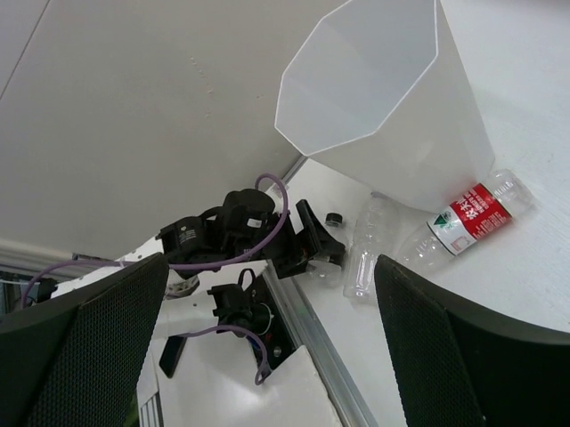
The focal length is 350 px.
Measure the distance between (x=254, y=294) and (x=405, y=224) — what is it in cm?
37.7

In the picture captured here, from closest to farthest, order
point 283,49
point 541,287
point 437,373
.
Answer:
point 437,373
point 541,287
point 283,49

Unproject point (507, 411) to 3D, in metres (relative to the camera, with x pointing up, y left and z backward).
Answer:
(-0.036, -0.042, -0.065)

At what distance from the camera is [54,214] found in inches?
29.66

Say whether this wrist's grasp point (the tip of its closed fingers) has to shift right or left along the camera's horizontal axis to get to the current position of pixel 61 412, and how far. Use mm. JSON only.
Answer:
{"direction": "left", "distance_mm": 46}

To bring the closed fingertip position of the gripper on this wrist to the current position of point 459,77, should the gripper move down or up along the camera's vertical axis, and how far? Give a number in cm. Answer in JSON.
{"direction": "up", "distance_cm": 17.0}

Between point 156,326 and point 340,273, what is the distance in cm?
34.0

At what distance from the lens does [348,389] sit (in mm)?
575

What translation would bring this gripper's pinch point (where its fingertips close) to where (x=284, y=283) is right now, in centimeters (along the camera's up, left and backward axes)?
(-12.2, -0.5, -60.4)

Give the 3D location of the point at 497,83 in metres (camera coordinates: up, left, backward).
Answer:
(0.221, -0.344, -0.560)

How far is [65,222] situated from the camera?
0.777 meters

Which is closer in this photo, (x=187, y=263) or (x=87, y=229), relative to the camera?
(x=187, y=263)

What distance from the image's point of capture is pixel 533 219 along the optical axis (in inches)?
18.37

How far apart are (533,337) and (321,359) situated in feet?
2.014

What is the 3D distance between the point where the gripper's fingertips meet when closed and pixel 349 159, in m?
0.264

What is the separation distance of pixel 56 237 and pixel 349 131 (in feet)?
2.285

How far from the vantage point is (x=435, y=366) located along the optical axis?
90 millimetres

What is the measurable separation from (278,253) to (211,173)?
0.352 meters

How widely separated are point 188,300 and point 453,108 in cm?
50.6

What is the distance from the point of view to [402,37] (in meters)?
0.440

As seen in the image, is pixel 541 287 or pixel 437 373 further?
pixel 541 287

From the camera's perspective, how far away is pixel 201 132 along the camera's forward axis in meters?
0.762

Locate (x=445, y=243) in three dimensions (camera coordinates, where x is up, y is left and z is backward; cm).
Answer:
(-3.4, -22.4, -48.5)

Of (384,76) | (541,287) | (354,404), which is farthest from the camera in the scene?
(354,404)

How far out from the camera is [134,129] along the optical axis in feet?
2.288

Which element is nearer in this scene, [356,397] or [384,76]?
[384,76]

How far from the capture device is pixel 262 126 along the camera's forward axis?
2.664 feet
